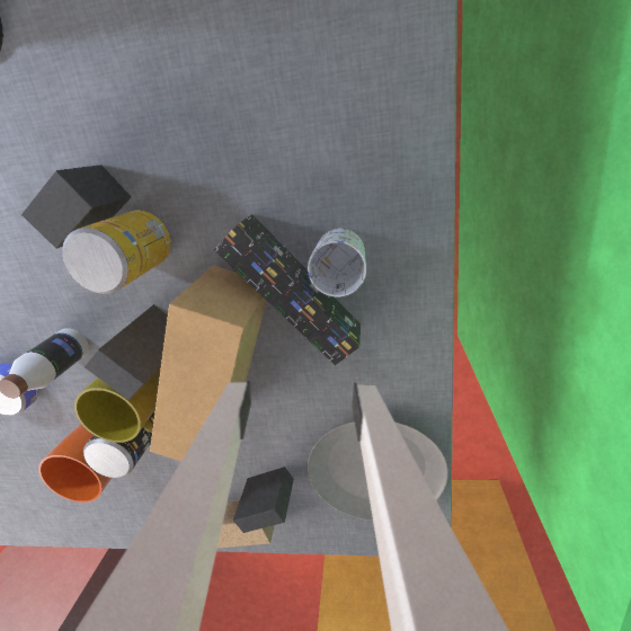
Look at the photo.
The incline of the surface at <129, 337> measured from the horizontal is 90 deg.
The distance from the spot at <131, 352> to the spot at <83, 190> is 19.0 centimetres.
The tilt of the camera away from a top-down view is 26 deg.
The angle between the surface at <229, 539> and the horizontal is 0 deg.
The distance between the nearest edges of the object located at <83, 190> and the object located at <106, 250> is 0.8 centimetres.
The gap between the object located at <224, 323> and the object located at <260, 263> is 0.9 centimetres.
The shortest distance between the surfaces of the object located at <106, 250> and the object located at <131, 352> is 6.0 centimetres.
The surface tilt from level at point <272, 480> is 90 deg.
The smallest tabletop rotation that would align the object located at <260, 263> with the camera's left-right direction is 46 deg.
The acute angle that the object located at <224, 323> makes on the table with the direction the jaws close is 75 deg.
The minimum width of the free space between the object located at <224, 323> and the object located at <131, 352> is 1.7 centimetres.
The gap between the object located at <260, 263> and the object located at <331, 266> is 1.5 centimetres.
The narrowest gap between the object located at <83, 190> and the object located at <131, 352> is 11.7 centimetres.
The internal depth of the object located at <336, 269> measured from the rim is 6.5 centimetres.
